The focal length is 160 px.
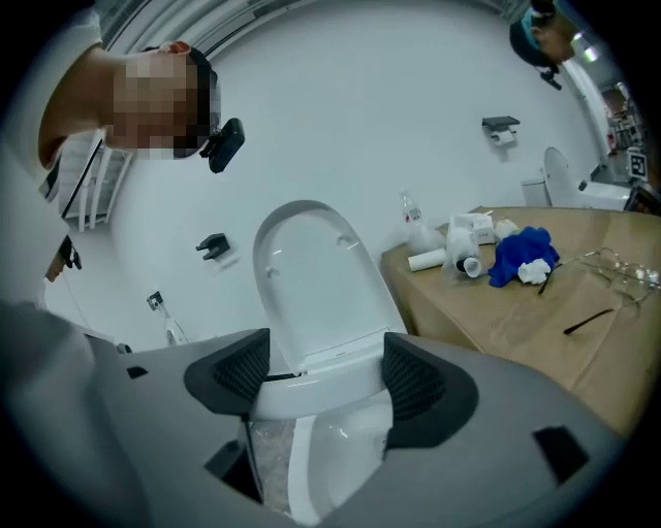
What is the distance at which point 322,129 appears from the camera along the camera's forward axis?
60.1cm

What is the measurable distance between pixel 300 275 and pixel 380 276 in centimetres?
24.6

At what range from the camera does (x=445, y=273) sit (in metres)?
0.31

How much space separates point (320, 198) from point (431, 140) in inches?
23.62

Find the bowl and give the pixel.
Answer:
(341,453)

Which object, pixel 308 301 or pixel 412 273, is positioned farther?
pixel 308 301

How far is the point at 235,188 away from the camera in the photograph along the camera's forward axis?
71.8 cm

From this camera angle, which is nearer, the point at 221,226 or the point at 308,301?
the point at 308,301

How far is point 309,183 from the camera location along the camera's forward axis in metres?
0.67

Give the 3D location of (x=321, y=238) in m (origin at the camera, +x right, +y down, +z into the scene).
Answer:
(-0.021, -0.062, 0.478)

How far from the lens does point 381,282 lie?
1.359 feet

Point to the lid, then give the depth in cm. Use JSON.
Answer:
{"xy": [309, 284], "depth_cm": 48.7}

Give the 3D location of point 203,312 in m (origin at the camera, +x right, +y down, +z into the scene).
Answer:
(-0.923, 0.405, 0.942)

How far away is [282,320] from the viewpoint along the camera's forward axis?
0.49 metres

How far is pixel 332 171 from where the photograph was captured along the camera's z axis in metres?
0.64

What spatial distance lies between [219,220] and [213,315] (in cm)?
67.3

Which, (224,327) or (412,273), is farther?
(224,327)

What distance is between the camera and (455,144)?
526mm

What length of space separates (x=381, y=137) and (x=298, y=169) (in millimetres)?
406
